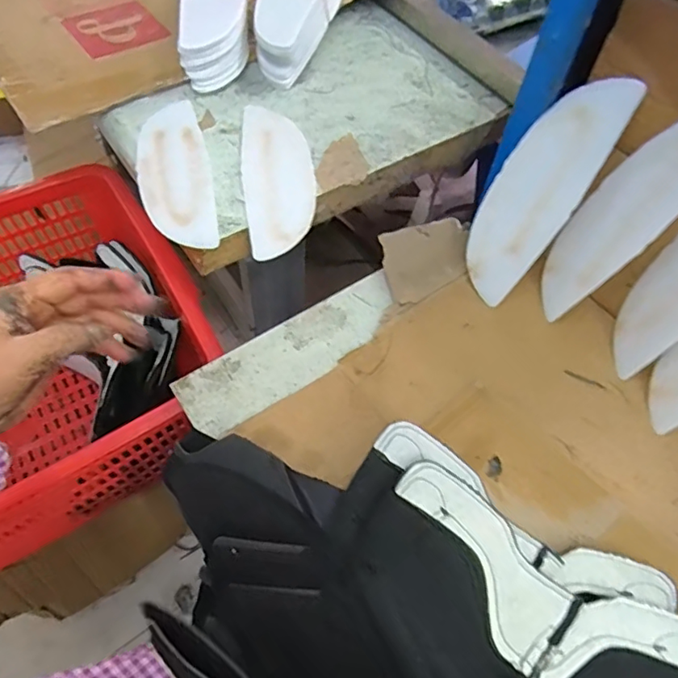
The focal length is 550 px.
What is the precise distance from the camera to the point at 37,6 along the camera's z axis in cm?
69.8

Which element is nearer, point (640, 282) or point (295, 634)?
point (295, 634)

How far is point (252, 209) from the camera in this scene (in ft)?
1.777

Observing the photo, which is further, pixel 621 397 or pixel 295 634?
pixel 621 397

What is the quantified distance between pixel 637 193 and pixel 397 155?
240mm

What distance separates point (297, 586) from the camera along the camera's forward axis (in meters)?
0.392

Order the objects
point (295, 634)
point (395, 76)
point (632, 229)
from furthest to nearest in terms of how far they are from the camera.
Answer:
point (395, 76) → point (632, 229) → point (295, 634)

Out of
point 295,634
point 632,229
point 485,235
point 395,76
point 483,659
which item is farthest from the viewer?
point 395,76

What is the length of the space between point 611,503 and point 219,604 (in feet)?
1.037

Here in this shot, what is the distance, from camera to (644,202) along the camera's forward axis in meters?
0.474

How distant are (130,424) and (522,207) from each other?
445 mm

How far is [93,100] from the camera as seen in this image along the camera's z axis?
624 mm

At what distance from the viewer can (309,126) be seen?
2.031ft

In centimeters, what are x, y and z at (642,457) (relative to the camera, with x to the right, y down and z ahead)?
(26.2, 10.2, 47.8)

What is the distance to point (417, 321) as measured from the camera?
53.8 centimetres

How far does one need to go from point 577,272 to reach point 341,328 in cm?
23.0

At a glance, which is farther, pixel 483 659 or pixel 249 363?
pixel 249 363

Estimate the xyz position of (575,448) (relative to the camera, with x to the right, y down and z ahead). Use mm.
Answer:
(203, 94, 476)

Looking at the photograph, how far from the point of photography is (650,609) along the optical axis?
15.16 inches

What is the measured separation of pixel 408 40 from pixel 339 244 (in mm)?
660

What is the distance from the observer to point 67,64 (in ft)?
2.112

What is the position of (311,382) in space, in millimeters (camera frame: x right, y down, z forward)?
(-25, 40, 508)

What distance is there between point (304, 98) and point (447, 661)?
575 millimetres
